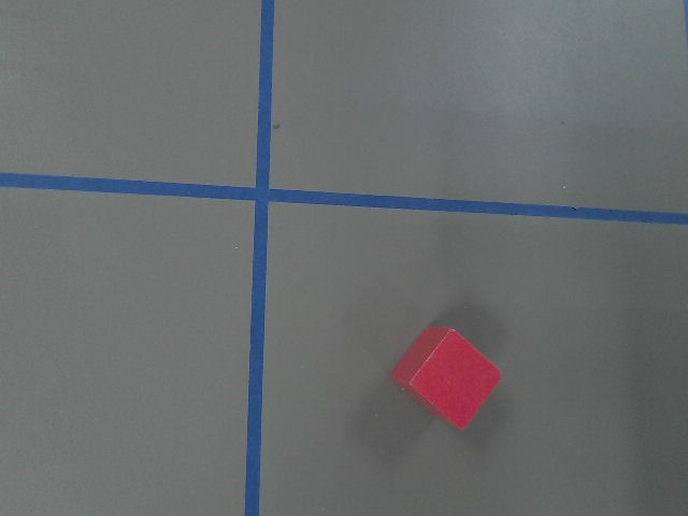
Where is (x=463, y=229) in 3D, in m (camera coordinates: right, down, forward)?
(0.099, -0.025, 0.412)

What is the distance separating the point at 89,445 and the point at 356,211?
0.256 metres

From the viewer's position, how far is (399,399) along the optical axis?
0.387 meters

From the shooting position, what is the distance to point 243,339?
37.1cm

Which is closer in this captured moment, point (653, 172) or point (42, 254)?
point (42, 254)

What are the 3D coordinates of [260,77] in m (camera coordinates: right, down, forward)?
(-0.066, -0.144, 0.395)

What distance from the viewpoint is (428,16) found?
42.7cm

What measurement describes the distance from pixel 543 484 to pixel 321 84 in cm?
36.9

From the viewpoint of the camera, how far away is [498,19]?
43.9 centimetres

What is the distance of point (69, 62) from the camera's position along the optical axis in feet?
1.213

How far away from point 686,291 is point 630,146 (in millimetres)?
139

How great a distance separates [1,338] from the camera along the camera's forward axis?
0.342 m

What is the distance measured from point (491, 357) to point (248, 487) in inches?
8.33

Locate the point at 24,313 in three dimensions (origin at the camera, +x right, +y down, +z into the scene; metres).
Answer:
(-0.222, 0.037, 0.346)

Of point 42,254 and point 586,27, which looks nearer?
point 42,254

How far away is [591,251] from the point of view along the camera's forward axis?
43.1 centimetres

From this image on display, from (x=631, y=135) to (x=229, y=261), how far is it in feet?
1.223

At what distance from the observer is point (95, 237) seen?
36.0 cm

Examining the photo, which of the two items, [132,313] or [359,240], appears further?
[359,240]

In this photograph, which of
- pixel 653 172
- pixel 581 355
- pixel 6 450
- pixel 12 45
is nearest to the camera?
pixel 6 450

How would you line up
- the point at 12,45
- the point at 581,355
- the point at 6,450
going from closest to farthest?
1. the point at 6,450
2. the point at 12,45
3. the point at 581,355

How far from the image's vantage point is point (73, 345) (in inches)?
13.76

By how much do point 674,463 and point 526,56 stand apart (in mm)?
375
